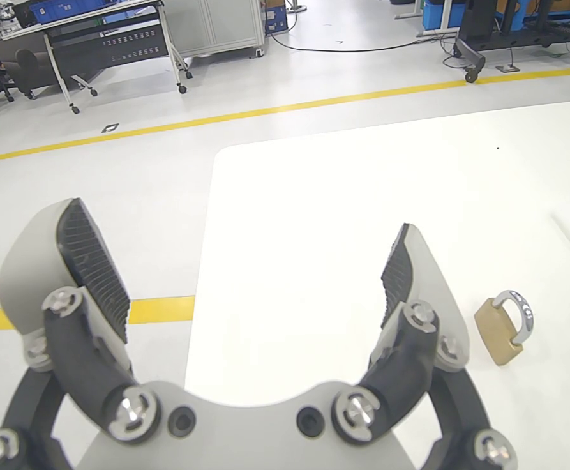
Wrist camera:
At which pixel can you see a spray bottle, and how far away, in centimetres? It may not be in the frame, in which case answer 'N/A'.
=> N/A
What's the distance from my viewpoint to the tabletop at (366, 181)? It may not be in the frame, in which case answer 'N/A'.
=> 42 cm.
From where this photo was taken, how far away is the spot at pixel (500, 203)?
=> 38 cm.
